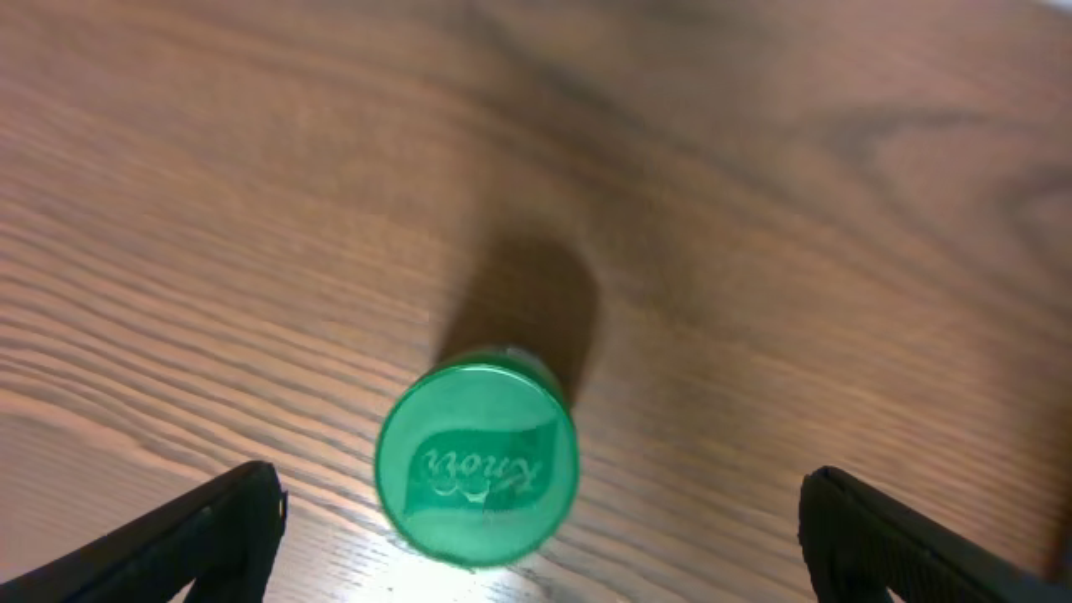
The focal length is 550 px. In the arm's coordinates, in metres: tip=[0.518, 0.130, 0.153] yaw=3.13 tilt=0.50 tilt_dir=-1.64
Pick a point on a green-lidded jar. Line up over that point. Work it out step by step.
Green-lidded jar: pixel (478, 459)
Going straight down, the gripper lands at: (528, 416)
Gap right in the picture ≈ -0.016 m
Gap up in the picture ≈ -0.014 m
Picture right, in the arm's axes = (cos(yaw), sin(yaw)) = (cos(3.13), sin(3.13)) = (-1.000, 0.012)
Picture up, in the arm's axes = (-sin(yaw), cos(yaw)) = (-0.012, -1.000)
Move = gap right × picture right + gap up × picture up = -0.016 × (-1.000, 0.012) + (-0.014) × (-0.012, -1.000) = (0.016, 0.014) m
New position = tip + move = (0.518, 0.130) + (0.016, 0.014) = (0.534, 0.144) m
Distance to move = √(0.016² + 0.014²) = 0.021 m
Lined up before the move (within 0.02 m)? 0.021 ≥ 0.02, so no
